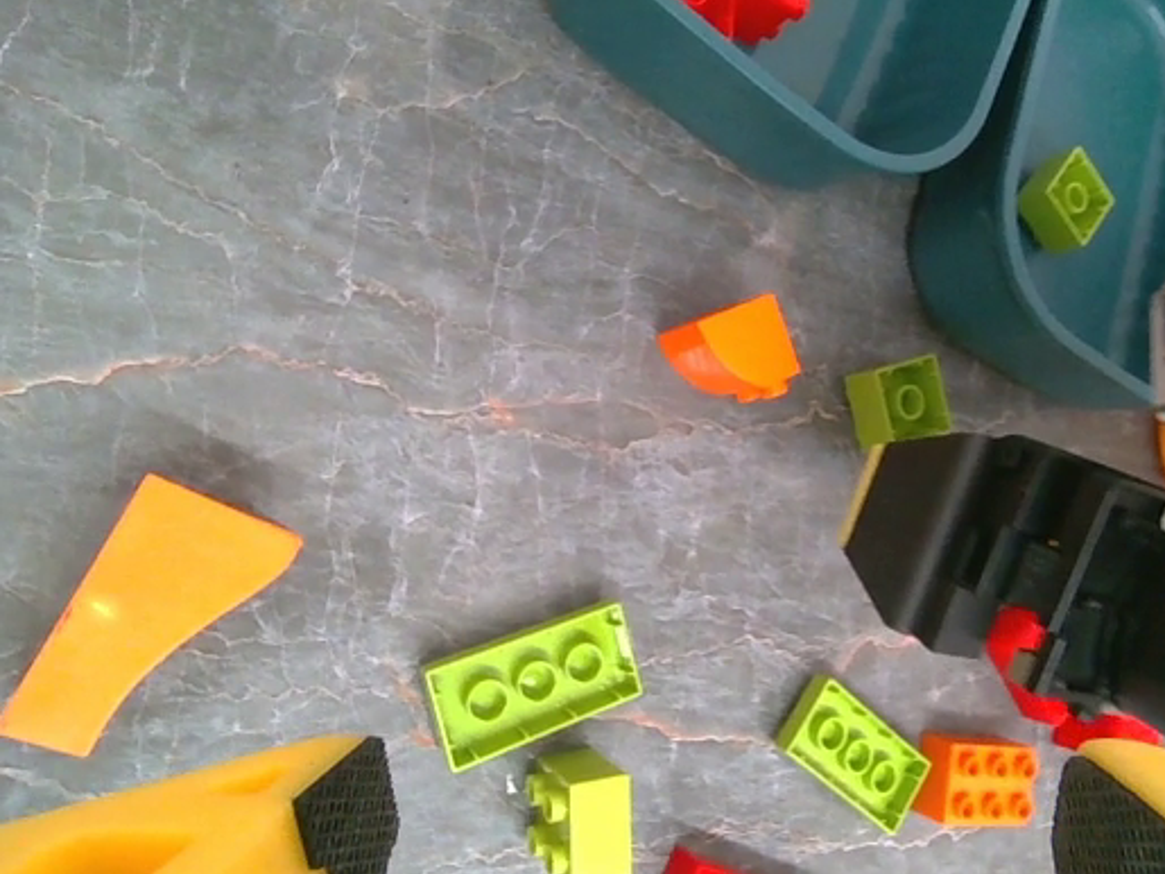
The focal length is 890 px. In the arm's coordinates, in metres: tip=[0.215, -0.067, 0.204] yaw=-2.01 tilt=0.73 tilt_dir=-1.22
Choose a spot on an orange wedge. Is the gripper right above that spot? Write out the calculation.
Orange wedge: at (141, 603)
Spot straight below the gripper: (373, 595)
Error right in the image ≈ -0.058 m
Error up in the image ≈ 0.005 m
Image right, in the arm's axes = (cos(yaw), sin(yaw)) = (cos(-2.01), sin(-2.01)) = (-0.425, -0.905)
Image up, in the arm's axes = (-sin(yaw), cos(yaw)) = (0.905, -0.425)
Move = error right * image right + error up * image up = -0.058 * (-0.425, -0.905) + 0.005 * (0.905, -0.425) = (0.029, 0.050) m
New position = tip + move = (0.215, -0.067) + (0.029, 0.050) = (0.244, -0.017) m
Length of the move = sqrt(0.029^2 + 0.050^2) = 0.058 m
Lined up (within 0.02 m)? 0.058 >= 0.02, so no
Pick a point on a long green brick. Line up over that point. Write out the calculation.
Long green brick: at (532, 682)
Spot straight below the gripper: (373, 595)
Error right in the image ≈ 0.046 m
Error up in the image ≈ -0.030 m
Image right, in the arm's axes = (cos(yaw), sin(yaw)) = (cos(-2.01), sin(-2.01)) = (-0.425, -0.905)
Image up, in the arm's axes = (-sin(yaw), cos(yaw)) = (0.905, -0.425)
Move = error right * image right + error up * image up = 0.046 * (-0.425, -0.905) + (-0.030) * (0.905, -0.425) = (-0.047, -0.029) m
New position = tip + move = (0.215, -0.067) + (-0.047, -0.029) = (0.168, -0.096) m
Length of the move = sqrt((-0.047)^2 + (-0.029)^2) = 0.055 m
Lined up before the move (within 0.02 m)? 0.055 >= 0.02, so no
